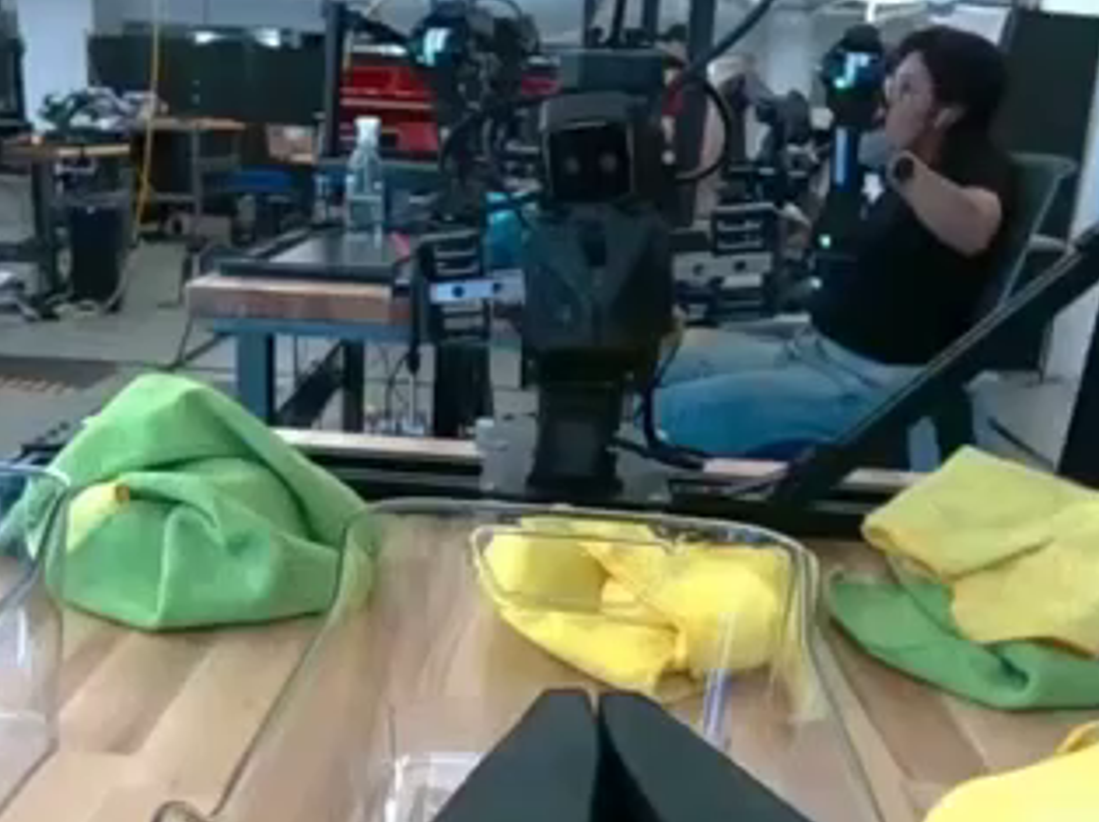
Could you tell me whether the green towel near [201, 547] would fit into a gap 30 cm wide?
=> yes
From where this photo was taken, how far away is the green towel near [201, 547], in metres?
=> about 0.565 m
